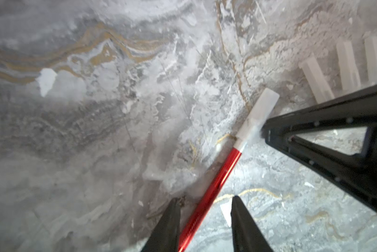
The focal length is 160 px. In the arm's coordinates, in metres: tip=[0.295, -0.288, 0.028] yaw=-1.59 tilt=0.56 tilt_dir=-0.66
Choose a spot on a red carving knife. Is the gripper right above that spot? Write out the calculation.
Red carving knife: at (213, 184)
Spot straight below the gripper: (199, 192)
Gap right in the image ~ 0.010 m
Gap up in the image ~ 0.004 m
Image right, in the arm's axes = (cos(yaw), sin(yaw)) = (cos(-1.59), sin(-1.59)) = (-0.019, -1.000)
Image up, in the arm's axes = (-sin(yaw), cos(yaw)) = (1.000, -0.019)
Move = gap right * image right + gap up * image up = 0.010 * (-0.019, -1.000) + 0.004 * (1.000, -0.019) = (0.004, -0.010) m
Target = tip + move = (0.295, -0.288) + (0.004, -0.010) = (0.299, -0.298) m
Distance to move = sqrt(0.004**2 + (-0.010)**2) = 0.011 m
Lined up (within 0.02 m)? 0.011 < 0.02, so yes
